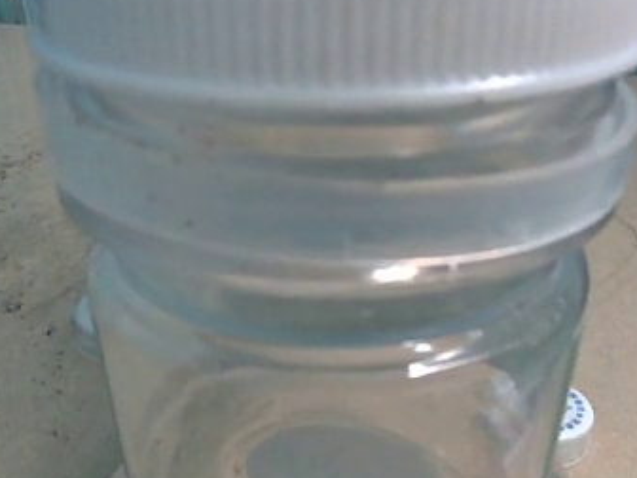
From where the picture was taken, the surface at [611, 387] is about 25.0 centimeters away.
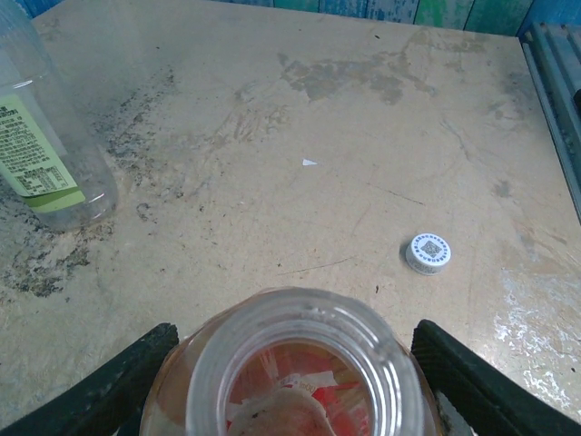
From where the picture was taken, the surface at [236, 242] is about 27.5 centimeters away.
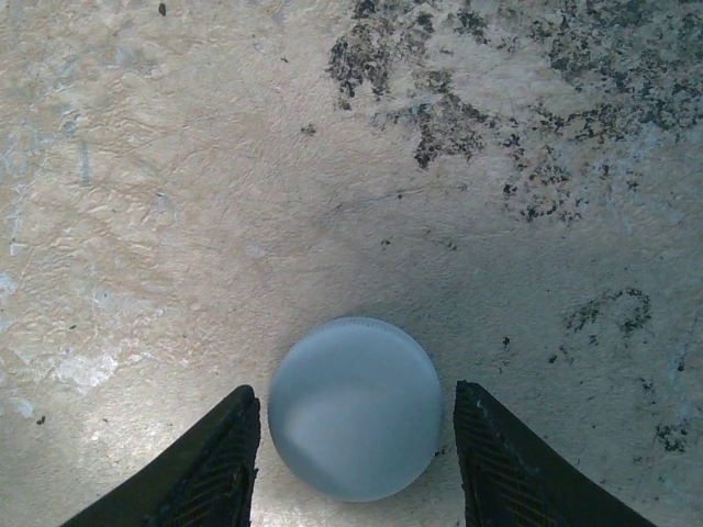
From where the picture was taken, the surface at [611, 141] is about 10.4 centimeters away.
